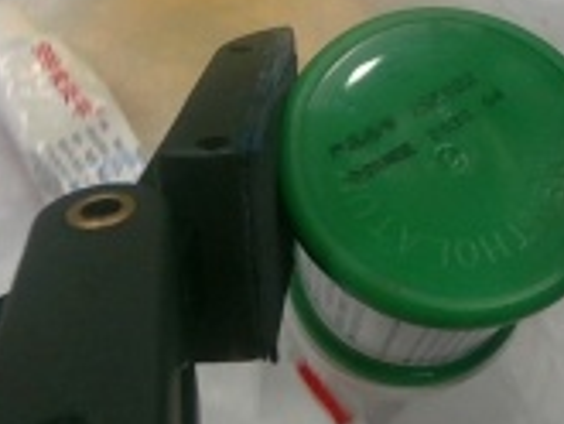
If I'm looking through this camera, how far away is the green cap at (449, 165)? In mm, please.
~79 mm
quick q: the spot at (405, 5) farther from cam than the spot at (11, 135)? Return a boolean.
True
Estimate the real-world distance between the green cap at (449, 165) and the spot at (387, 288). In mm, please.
~15 mm
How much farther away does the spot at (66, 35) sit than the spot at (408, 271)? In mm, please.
~124 mm
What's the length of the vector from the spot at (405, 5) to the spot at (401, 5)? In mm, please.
~1 mm
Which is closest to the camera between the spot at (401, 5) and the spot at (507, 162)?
The spot at (507, 162)
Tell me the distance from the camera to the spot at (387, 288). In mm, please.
~76 mm
